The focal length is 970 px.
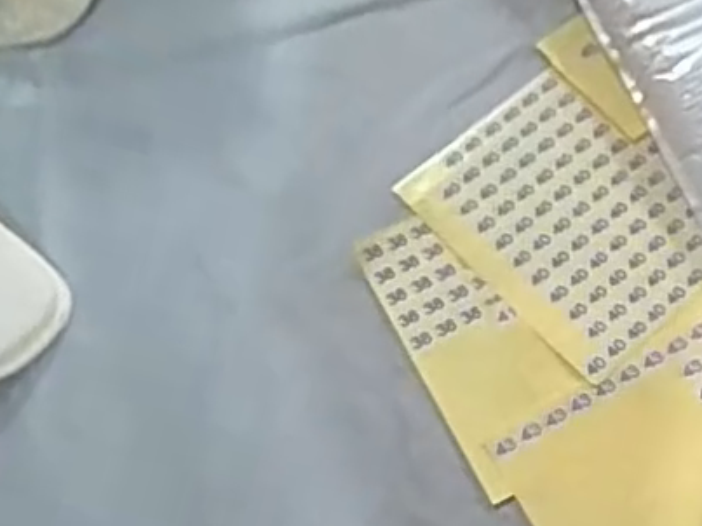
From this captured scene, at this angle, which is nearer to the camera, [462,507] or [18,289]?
[462,507]

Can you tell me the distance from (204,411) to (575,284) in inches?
7.62

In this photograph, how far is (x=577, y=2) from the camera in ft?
1.832

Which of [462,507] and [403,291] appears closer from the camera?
[462,507]

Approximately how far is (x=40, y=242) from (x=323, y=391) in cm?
17.6

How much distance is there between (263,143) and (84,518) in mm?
212

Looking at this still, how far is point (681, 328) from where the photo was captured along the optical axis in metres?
0.456

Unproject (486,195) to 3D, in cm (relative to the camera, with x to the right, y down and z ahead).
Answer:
(7.2, -3.6, 51.7)

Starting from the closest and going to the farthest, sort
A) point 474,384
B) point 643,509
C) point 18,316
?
1. point 643,509
2. point 474,384
3. point 18,316

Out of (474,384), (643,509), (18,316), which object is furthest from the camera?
(18,316)

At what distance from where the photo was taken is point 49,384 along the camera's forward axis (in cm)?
52.9

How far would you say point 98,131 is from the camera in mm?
586

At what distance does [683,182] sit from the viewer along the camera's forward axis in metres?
0.486

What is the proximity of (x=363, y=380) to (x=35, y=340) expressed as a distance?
0.167 meters

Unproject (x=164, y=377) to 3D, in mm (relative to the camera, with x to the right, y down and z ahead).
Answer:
(-89, 58, 513)

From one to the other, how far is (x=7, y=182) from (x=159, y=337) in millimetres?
135

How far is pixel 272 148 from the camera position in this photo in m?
0.556

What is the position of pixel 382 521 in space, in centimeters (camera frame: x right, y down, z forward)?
(1.5, 12.1, 45.6)

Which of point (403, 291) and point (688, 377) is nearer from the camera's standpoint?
point (688, 377)

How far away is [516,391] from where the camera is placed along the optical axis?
1.520 feet

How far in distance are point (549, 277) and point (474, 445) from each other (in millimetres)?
96

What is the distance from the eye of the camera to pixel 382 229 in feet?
1.709

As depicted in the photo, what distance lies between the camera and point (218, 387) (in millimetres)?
505
